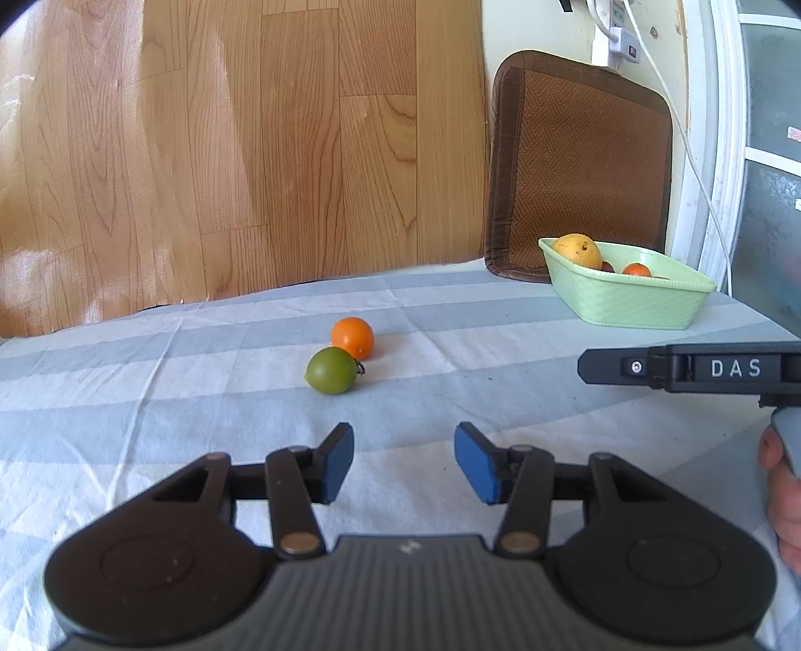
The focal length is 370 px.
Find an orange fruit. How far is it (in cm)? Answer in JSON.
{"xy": [353, 338], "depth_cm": 25.5}
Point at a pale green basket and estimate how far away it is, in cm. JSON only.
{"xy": [630, 303], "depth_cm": 29.4}
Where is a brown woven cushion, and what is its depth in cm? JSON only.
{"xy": [580, 160], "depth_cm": 44.7}
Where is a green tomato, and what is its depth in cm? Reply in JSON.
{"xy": [331, 371], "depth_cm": 21.7}
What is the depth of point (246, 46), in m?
0.29
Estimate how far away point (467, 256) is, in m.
0.49
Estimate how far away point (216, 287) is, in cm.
40.7
